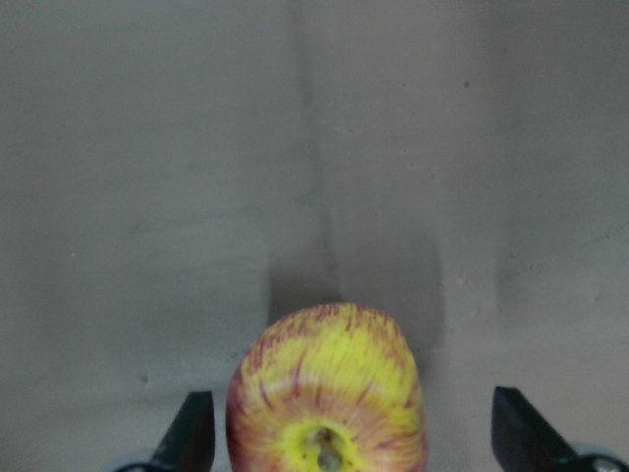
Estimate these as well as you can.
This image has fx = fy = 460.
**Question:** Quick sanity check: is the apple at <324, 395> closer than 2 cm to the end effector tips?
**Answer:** no

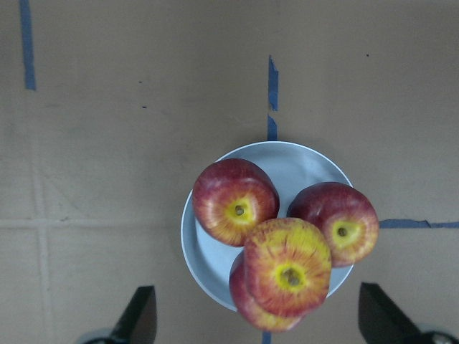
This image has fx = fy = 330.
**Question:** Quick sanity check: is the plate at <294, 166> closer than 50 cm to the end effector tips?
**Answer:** yes

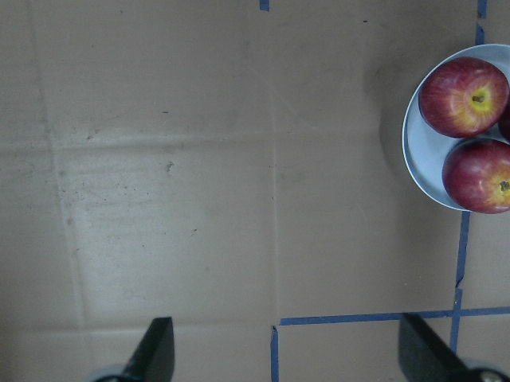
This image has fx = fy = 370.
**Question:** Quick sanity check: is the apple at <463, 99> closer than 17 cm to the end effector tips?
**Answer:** no

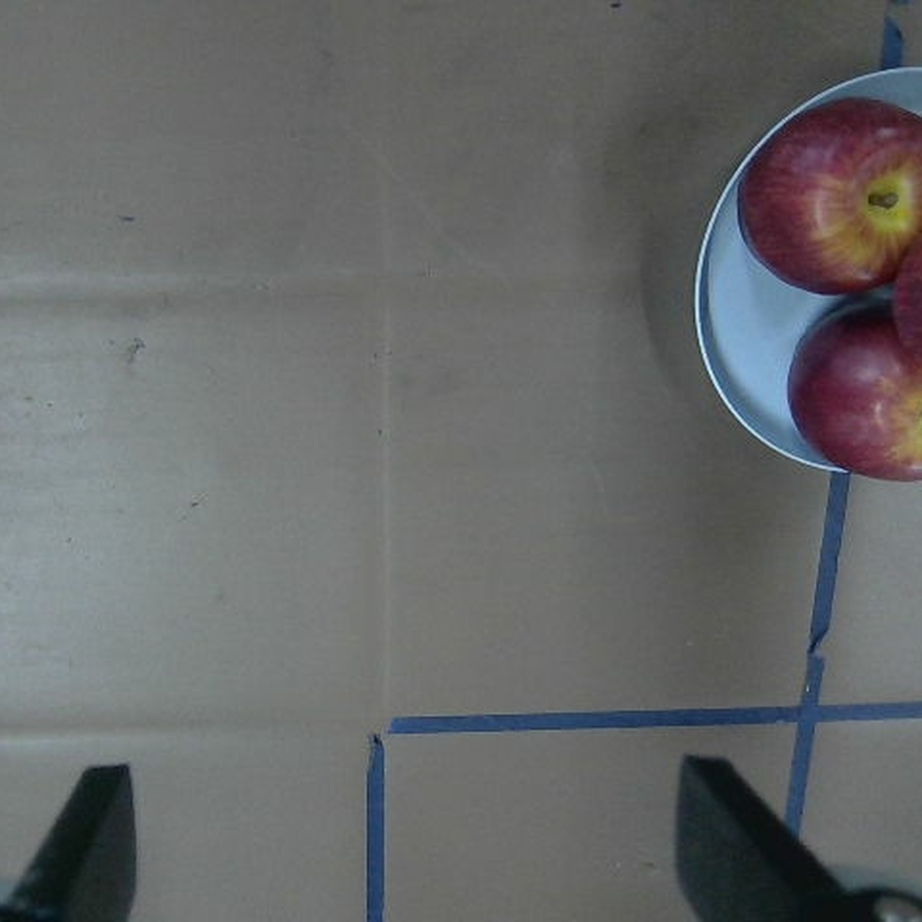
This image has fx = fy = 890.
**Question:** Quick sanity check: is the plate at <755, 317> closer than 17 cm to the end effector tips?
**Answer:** no

